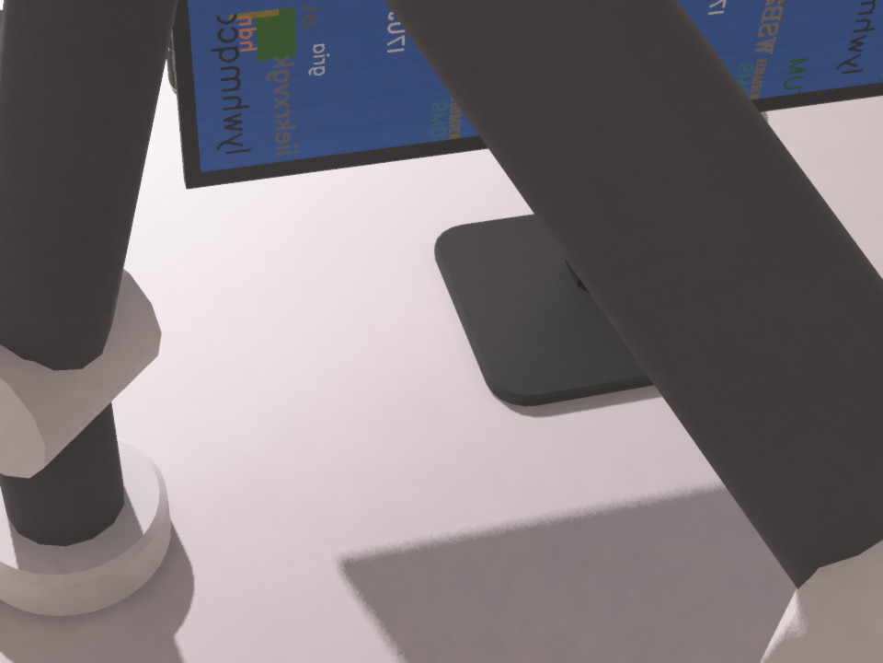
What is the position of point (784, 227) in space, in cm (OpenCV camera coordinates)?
(8.4, -2.5, 37.9)

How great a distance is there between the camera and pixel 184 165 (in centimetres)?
86.3

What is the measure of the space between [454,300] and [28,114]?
45.4 centimetres

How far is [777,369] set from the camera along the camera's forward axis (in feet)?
1.22

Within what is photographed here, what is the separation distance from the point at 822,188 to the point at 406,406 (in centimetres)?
38.0

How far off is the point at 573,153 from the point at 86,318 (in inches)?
14.82

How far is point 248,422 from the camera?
0.94 meters

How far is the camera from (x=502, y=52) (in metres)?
0.39

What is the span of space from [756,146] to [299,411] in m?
0.60

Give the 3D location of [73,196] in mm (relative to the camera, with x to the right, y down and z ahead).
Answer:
(-151, -55, 634)

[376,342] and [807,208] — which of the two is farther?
[376,342]

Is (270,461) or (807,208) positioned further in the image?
(270,461)

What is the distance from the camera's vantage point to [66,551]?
32.42 inches

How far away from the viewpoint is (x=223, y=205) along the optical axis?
3.570 ft

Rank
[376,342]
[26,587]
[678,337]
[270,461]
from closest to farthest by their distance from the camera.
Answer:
[678,337] < [26,587] < [270,461] < [376,342]

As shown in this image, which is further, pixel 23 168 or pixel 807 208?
pixel 23 168

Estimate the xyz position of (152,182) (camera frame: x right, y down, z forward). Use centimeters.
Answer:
(-20.6, -10.6, 110.3)

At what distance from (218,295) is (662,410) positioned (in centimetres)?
29.9

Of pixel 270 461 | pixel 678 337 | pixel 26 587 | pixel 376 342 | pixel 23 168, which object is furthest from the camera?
pixel 376 342

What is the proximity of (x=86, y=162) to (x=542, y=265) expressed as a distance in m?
0.47

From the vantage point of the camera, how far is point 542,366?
3.197ft

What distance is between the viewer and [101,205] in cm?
64.5

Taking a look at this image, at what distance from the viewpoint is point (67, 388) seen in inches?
28.87
